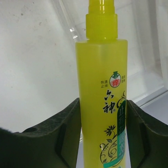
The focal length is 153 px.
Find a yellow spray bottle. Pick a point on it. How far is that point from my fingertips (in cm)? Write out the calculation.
Where the fingertips would meet: at (103, 102), depth ≈ 14.9 cm
Yellow spray bottle: at (103, 66), depth ≈ 11.1 cm
Ahead = object depth - fingertip depth = 11.1 - 14.9 = -3.8 cm
Right of the fingertips ≈ 0.0 cm
Down from the fingertips ≈ -3.1 cm
Straight-line distance = √(ahead² + right² + down²) = √((-3.8)² + 0.0² + (-3.1)²) = 4.9 cm
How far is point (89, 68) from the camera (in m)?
0.113
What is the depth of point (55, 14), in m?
0.221
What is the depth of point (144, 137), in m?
0.075
